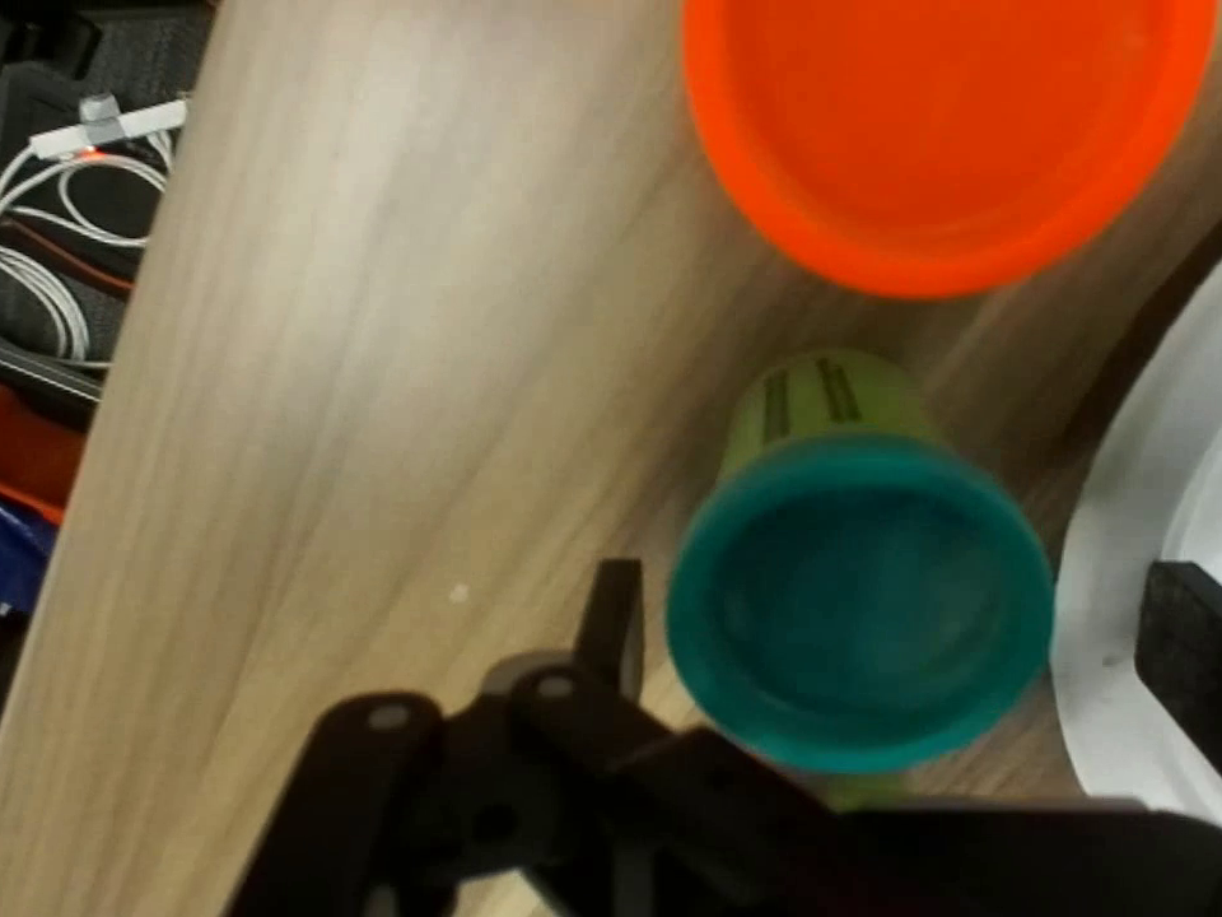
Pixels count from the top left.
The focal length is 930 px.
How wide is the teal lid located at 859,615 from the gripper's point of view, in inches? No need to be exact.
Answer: 2in
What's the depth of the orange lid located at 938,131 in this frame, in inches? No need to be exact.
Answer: 4in
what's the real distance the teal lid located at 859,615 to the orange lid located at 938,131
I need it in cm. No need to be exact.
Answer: 6cm
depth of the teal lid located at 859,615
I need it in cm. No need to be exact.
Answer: 13cm
